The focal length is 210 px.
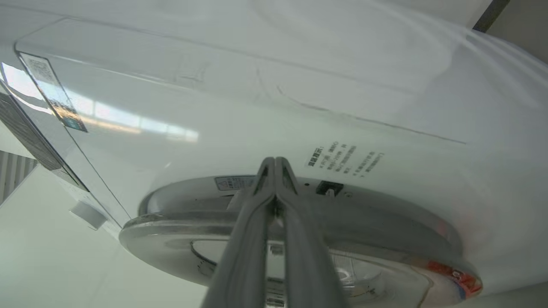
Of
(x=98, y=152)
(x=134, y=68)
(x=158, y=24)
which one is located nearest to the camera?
(x=134, y=68)

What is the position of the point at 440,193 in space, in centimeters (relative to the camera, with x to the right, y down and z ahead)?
(13.6, 3.4, 16.6)

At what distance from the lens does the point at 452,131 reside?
0.442 ft

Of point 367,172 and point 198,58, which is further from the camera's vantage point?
point 367,172

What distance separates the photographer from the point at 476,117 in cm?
14.3

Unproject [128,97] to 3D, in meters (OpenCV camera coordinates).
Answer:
(-0.090, -0.034, 0.130)

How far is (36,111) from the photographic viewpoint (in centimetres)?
15.4

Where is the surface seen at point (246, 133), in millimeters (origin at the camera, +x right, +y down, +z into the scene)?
(-17, -12, 141)

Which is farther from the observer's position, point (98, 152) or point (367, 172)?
point (98, 152)

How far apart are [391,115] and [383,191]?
0.07 m

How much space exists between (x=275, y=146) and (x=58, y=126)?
175mm

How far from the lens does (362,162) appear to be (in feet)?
0.49

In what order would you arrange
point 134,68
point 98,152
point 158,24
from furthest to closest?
point 98,152
point 158,24
point 134,68

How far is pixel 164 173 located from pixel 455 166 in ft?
0.75

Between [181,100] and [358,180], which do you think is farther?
[358,180]

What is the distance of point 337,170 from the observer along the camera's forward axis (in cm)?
15.8

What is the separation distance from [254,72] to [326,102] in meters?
0.05

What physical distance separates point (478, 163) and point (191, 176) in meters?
0.22

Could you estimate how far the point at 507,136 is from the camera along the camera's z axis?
0.461 ft

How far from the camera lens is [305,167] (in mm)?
160

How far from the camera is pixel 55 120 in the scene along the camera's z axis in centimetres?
15.8

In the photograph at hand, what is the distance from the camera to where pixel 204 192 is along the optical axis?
0.661ft

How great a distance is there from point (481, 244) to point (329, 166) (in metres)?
0.23
